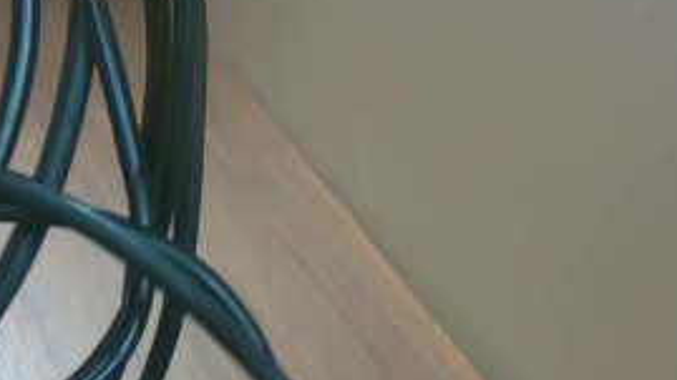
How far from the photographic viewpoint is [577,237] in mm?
613

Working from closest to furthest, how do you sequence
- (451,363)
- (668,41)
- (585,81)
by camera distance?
(668,41) < (585,81) < (451,363)

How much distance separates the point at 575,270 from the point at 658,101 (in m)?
0.14

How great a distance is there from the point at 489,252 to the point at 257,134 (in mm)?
281

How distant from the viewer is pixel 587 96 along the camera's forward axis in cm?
61.0

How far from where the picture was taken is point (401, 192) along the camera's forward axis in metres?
0.74

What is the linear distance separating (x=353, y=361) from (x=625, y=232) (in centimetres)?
22.0

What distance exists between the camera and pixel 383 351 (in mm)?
634

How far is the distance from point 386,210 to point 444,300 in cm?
10.5

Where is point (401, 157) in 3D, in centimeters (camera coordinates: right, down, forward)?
(5.7, -2.8, 74.5)

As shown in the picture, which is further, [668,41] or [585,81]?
[585,81]

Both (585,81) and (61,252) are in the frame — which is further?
(585,81)

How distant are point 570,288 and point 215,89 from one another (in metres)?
0.44

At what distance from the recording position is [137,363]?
51.6 cm

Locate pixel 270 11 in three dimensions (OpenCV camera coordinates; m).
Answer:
(-0.070, -0.183, 0.879)

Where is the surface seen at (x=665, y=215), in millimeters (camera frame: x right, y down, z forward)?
(227, 18, 564)

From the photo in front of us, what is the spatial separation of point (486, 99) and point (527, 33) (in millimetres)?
60

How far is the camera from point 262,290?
24.93 inches

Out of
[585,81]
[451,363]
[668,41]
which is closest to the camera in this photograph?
[668,41]

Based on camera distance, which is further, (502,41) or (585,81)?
(502,41)

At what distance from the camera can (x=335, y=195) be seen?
0.81 m

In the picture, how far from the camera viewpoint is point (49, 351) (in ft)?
1.62

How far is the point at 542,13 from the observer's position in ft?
2.09
